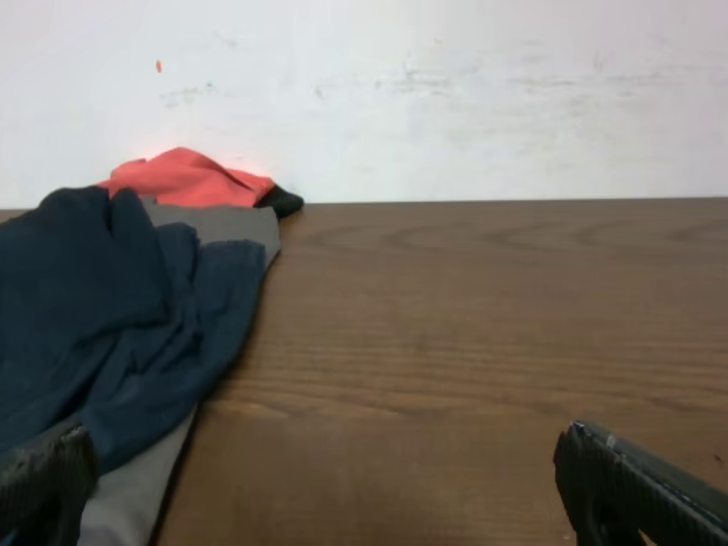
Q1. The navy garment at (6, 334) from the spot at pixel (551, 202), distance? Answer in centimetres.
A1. About 57.5 centimetres

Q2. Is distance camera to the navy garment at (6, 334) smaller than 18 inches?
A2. Yes

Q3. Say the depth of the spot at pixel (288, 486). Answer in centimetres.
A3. About 27.4 centimetres

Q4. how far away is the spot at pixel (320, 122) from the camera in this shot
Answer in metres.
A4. About 0.564 metres

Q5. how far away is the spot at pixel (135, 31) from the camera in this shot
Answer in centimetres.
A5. About 50.3 centimetres

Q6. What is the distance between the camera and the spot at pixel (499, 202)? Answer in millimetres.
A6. About 621 millimetres

